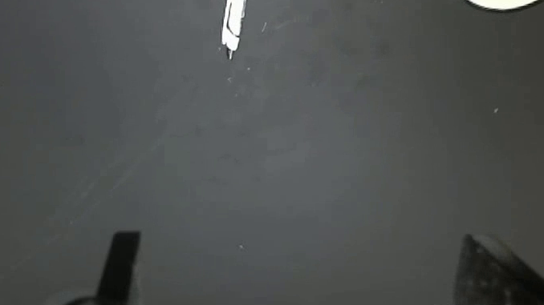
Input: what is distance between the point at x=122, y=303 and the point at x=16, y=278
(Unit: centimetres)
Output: 51.0cm
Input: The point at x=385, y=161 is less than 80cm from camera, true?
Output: yes
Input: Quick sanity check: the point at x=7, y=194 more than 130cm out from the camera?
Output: no
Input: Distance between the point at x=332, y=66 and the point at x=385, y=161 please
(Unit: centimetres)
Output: 10.6cm
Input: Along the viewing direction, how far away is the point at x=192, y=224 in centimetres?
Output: 56.1cm
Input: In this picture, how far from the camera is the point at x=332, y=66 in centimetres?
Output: 50.8cm
